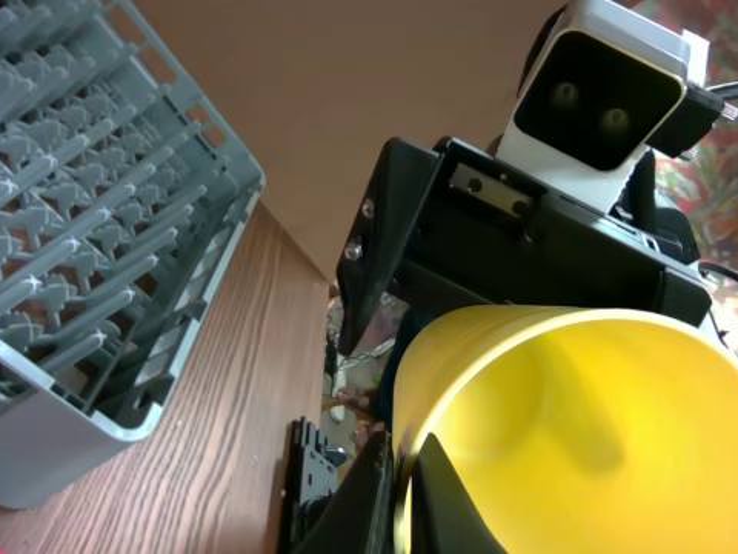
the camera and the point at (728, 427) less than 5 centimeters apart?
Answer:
no
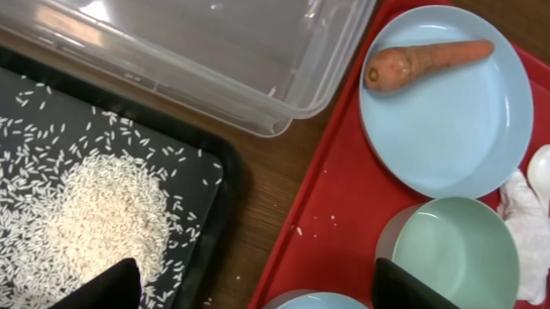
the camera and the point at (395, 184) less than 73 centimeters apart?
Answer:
yes
